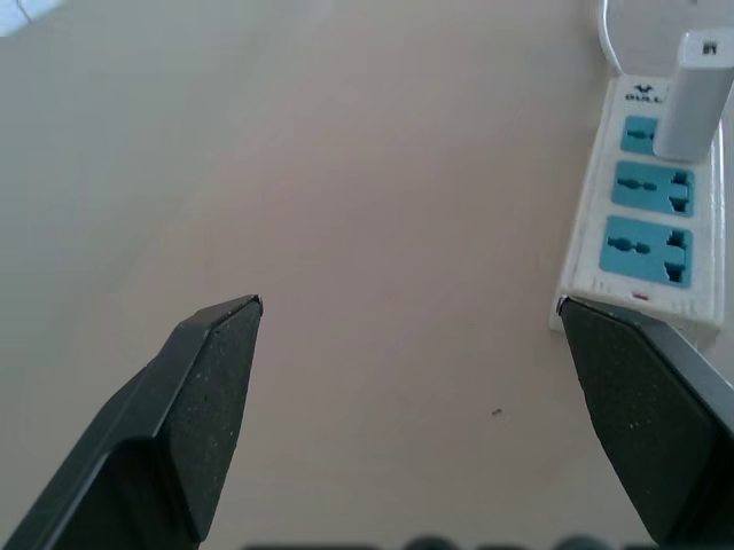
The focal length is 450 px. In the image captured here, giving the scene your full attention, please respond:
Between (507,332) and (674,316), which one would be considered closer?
(674,316)

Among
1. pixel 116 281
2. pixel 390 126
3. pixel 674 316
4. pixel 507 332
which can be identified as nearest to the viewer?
pixel 674 316

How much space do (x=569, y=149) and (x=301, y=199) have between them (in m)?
0.168

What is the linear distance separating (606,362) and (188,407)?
0.238 feet

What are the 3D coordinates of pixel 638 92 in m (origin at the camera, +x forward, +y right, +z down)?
(0.245, 0.149, -0.101)

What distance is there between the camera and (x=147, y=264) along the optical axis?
26.1 centimetres

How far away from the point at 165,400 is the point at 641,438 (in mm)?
73

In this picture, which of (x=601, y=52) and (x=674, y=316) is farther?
(x=601, y=52)

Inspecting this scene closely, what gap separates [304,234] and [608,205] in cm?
15.5

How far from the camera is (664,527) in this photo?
6.8 centimetres

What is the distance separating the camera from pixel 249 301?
9.5 cm

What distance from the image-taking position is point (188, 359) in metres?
0.069

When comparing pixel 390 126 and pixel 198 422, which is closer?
pixel 198 422

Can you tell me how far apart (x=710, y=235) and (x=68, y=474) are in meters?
0.223

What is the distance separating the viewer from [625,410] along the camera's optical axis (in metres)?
0.077

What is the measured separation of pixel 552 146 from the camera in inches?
11.07

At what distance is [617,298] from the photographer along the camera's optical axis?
0.569 ft

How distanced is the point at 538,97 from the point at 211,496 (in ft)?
1.066

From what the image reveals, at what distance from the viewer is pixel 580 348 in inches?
3.69

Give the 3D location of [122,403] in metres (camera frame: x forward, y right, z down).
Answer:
(0.063, -0.034, 0.018)

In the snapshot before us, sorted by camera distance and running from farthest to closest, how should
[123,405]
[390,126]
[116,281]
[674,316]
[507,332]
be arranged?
[390,126]
[116,281]
[507,332]
[674,316]
[123,405]

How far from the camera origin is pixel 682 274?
0.573ft

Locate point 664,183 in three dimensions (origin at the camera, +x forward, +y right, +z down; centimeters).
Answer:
(20.2, 13.4, -4.2)
